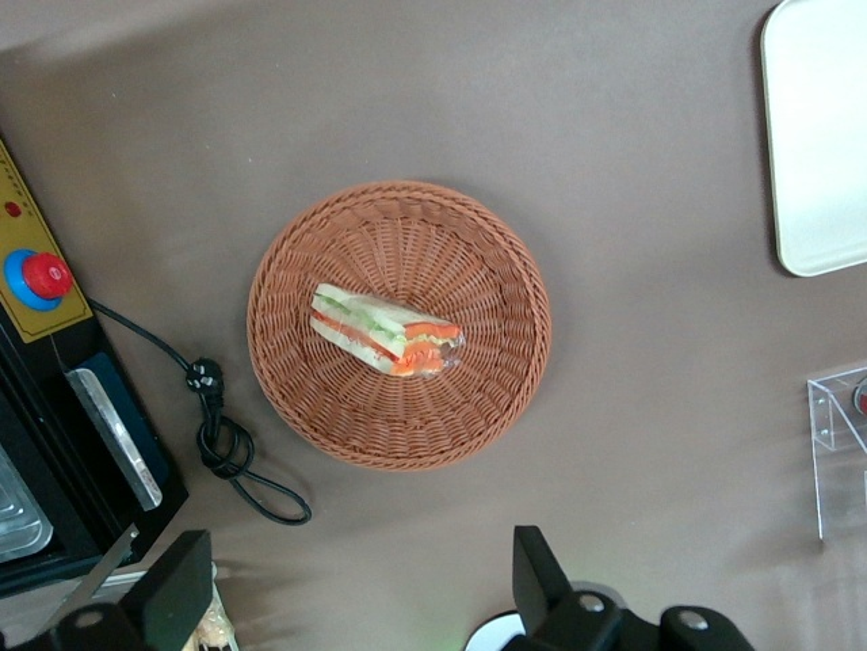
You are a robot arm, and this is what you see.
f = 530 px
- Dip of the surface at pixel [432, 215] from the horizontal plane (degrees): 59
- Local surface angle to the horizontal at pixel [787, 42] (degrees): 1
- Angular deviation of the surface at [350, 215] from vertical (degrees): 30
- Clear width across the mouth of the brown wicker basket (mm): 273
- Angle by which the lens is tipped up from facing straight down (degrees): 16
